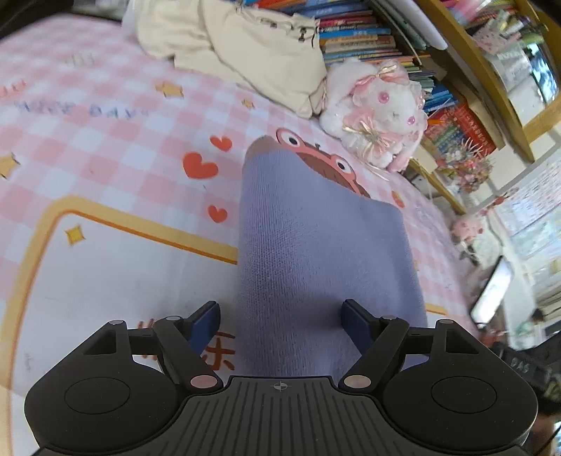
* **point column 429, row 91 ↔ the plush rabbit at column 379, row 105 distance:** 0.232 metres.
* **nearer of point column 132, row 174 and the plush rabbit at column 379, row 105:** Point column 132, row 174.
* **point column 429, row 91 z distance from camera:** 0.444 metres.
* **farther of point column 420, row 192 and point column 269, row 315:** Point column 420, row 192.
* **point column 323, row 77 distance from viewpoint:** 0.374 metres.
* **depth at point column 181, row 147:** 0.218 metres.
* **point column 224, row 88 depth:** 0.311 metres.
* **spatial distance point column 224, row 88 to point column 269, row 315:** 0.316 metres.
